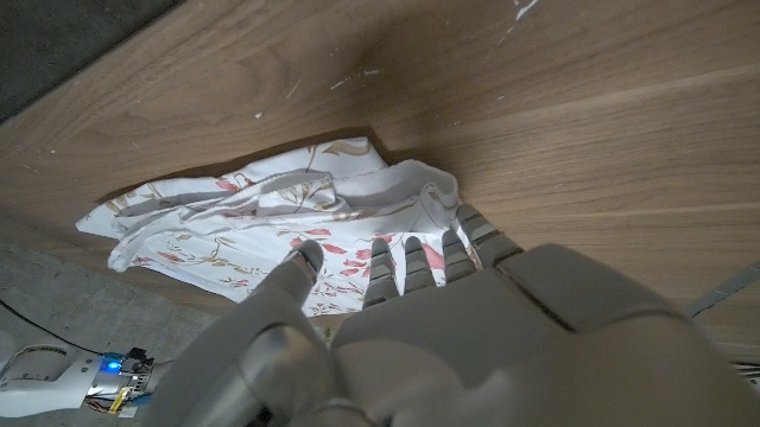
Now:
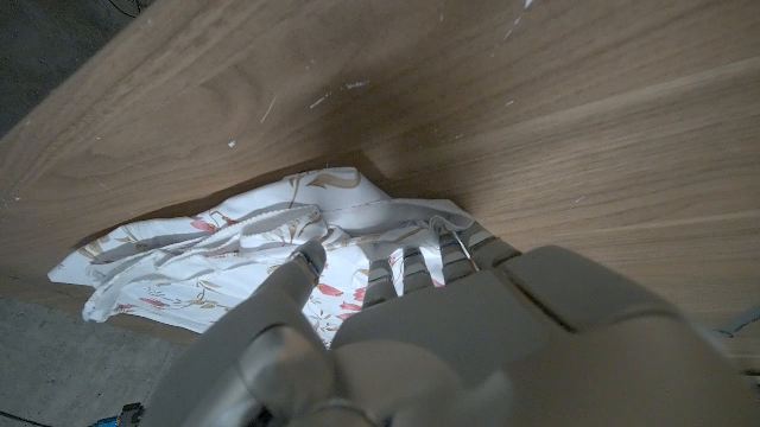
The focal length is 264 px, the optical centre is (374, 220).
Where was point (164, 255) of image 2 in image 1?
[188, 211]
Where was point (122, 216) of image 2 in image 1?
[150, 174]
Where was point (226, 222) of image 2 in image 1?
[247, 183]
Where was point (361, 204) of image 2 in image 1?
[367, 172]
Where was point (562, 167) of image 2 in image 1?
[543, 156]
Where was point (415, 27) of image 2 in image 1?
[424, 29]
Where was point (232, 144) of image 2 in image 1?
[258, 115]
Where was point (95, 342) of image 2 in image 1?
[104, 295]
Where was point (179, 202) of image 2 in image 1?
[205, 164]
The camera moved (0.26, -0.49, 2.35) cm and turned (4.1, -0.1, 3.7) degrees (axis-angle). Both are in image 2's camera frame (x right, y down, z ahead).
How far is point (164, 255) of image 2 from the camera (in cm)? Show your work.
In image 1: (188, 211)
Lens distortion: small
With the camera's turn undone = (188, 211) rotated by (-4.1, 0.1, -3.7) degrees = (189, 242)
Shift in x = 189 − 164 = 25 px
Pixels from centre = 189 − 374 = -185 px
Depth = (focal length × move right − pixels from centre × move ahead) ÷ shift = (264 × 0.26 − (-185) × 2.35) ÷ 25 = (68.64 − (-434.75)) ÷ 25 = 503.39 ÷ 25 = 20.1 cm
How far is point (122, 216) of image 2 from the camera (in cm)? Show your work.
In image 1: (150, 174)
Lens distortion: small
With the camera's turn undone = (150, 174) rotated by (-4.1, 0.1, -3.7) degrees = (151, 208)
Shift in x = 151 − 122 = 29 px
Pixels from centre = 151 − 374 = -223 px
Depth = (focal length × move right − pixels from centre × move ahead) ÷ shift = (264 × 0.26 − (-223) × 2.35) ÷ 29 = (68.64 − (-524.05)) ÷ 29 = 592.69 ÷ 29 = 20.4 cm
